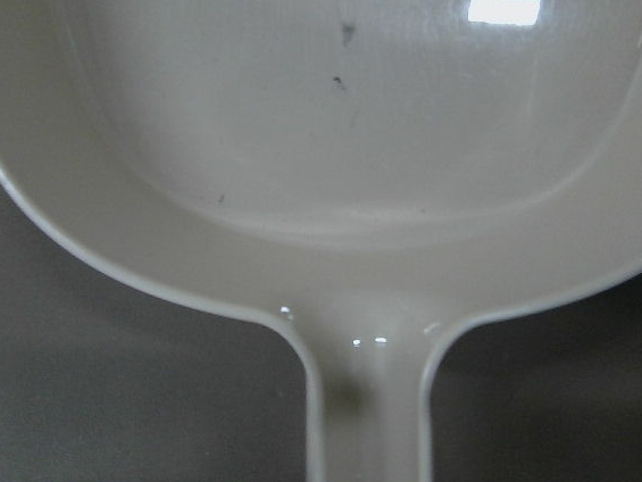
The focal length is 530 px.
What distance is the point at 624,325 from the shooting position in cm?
19.2

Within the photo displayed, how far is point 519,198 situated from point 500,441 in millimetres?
94

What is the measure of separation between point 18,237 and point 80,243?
75 millimetres

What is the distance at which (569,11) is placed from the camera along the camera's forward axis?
171 mm

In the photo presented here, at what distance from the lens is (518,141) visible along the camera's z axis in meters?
0.18

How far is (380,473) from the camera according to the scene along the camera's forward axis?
0.15 metres

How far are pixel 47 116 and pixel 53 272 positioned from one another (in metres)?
0.06

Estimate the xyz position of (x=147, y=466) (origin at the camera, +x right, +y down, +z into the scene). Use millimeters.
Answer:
(-69, 90, 210)

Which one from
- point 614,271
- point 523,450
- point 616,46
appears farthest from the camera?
point 523,450

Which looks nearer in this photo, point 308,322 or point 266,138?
point 308,322

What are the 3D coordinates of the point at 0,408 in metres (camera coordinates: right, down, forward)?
(-0.130, 0.068, 0.214)

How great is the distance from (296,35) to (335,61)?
0.051 ft

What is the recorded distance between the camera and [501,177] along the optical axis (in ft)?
0.58

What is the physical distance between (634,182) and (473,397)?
9.4 centimetres

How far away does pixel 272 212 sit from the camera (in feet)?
0.59

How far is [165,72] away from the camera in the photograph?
0.587ft

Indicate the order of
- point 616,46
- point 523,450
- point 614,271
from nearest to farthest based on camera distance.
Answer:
point 614,271 < point 616,46 < point 523,450

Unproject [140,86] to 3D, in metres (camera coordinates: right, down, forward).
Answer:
(-0.061, -0.052, 0.180)

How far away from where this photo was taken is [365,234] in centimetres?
17.7

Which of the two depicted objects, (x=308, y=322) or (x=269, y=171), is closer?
(x=308, y=322)

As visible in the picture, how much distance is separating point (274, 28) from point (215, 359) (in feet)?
0.40

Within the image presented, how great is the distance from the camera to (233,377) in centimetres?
20.2
